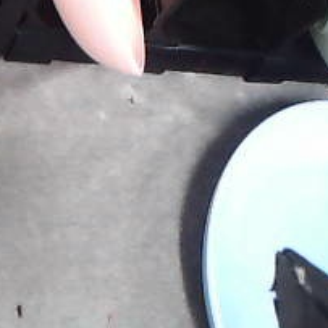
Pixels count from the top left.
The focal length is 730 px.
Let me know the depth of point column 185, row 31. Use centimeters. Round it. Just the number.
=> 39
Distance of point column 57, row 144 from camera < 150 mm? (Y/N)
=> N.
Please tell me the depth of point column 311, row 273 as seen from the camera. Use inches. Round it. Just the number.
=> 4
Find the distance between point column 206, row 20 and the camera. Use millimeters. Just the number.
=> 404
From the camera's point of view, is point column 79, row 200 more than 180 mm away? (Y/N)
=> Y.
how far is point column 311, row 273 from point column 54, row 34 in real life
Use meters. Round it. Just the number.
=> 0.25
